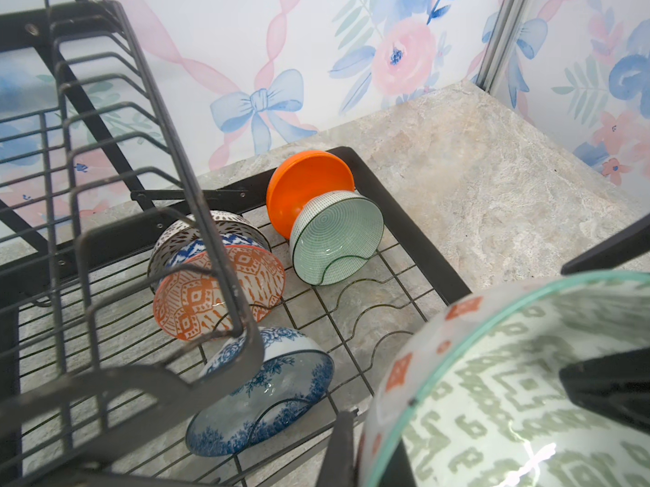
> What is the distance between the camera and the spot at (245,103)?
It's 47.1cm away.
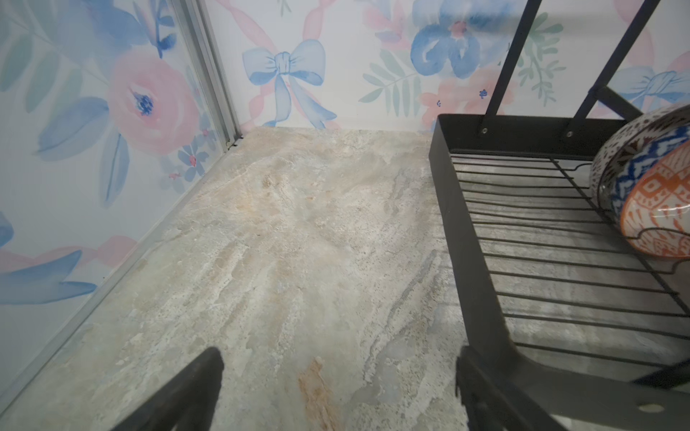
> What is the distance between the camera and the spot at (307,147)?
It's 39.7cm away.
